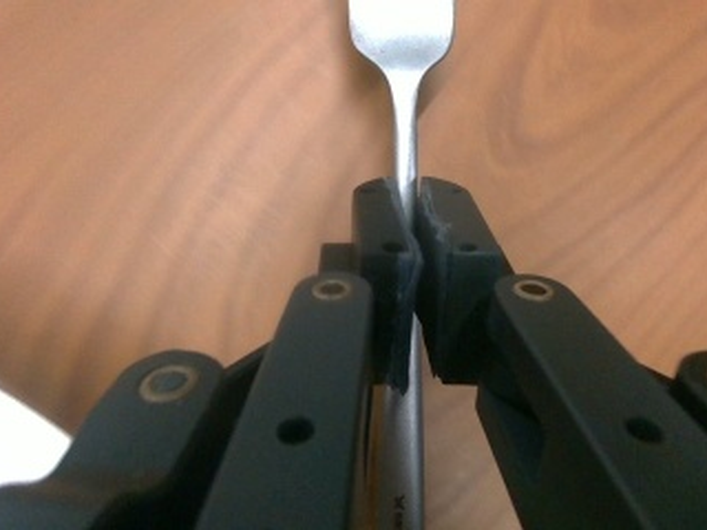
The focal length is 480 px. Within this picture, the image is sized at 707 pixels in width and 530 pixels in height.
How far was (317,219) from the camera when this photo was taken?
11.9cm

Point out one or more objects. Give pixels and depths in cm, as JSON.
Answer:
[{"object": "fork", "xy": [405, 67], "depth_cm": 10.8}]

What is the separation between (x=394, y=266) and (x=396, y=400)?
30 mm

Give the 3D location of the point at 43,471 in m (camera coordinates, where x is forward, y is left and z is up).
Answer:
(0.084, 0.053, -0.035)

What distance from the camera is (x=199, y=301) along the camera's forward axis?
11.6 centimetres

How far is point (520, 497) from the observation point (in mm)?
71

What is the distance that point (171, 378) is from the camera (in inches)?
2.56

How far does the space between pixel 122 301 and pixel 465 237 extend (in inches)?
3.16

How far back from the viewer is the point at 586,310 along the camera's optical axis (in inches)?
2.82

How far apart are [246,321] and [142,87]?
0.198 feet

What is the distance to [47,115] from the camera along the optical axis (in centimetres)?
11.2

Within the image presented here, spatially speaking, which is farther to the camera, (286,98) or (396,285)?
(286,98)

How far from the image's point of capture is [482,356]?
8.6cm

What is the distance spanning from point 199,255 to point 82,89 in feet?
0.152

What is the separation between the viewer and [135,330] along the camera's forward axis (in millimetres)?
114

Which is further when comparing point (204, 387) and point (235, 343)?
point (235, 343)

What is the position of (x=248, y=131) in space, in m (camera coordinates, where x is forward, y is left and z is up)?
(0.117, 0.025, 0.032)

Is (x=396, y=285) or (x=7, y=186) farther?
(x=7, y=186)
